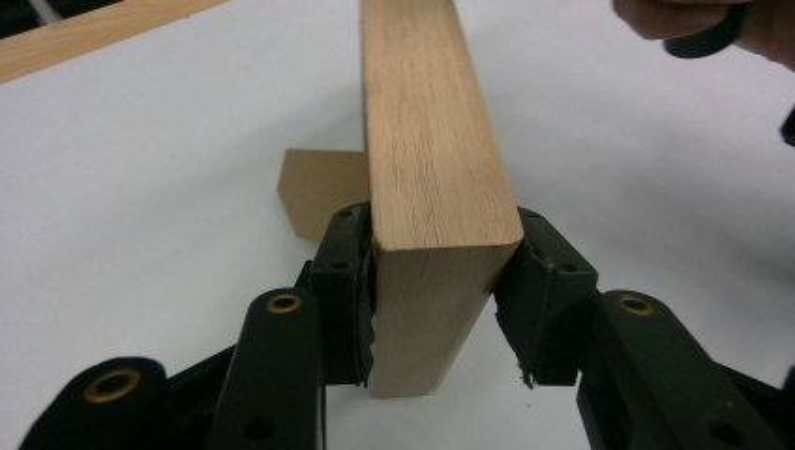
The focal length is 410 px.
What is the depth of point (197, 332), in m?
0.18
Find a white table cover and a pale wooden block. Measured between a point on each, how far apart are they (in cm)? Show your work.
White table cover: at (141, 169), depth ≈ 23.3 cm
Pale wooden block: at (426, 149), depth ≈ 7.7 cm
Offset in the image plane ≈ 15.4 cm
Depth offset = 23.3 − 7.7 = 15.6 cm
Total distance = √(offset in the image plane² + depth offset²) = √(15.4² + 15.6²) = 21.9 cm
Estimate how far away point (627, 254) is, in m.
0.21
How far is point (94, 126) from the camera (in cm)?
25.0
